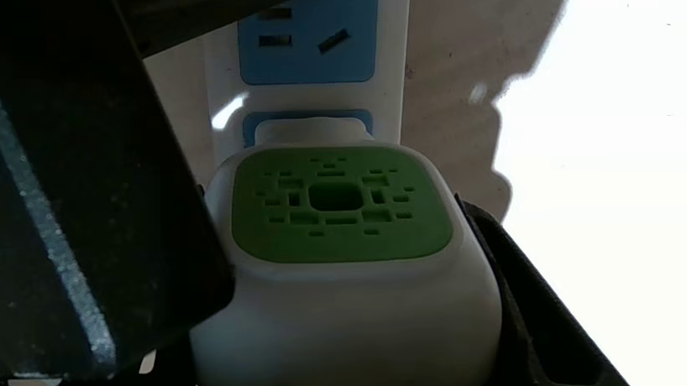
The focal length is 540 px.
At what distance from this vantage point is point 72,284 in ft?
0.201

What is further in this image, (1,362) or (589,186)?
(589,186)

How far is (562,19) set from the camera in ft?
0.531

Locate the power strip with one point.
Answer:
(307, 38)

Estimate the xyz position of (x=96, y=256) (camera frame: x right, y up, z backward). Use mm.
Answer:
(-30, -8, -61)

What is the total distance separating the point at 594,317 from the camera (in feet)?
0.639

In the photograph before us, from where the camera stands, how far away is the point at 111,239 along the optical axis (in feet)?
0.203

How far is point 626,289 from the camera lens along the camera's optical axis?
0.626 feet

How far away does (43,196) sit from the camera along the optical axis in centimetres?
5.7

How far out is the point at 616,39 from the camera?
0.164 metres

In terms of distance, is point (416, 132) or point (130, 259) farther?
point (416, 132)

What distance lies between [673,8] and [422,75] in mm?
69

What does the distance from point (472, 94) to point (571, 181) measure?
0.043 meters

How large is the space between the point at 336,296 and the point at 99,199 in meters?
0.034

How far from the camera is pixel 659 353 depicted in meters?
0.200

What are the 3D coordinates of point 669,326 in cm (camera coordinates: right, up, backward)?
(11.2, -4.7, -19.6)

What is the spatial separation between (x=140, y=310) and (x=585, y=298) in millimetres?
169
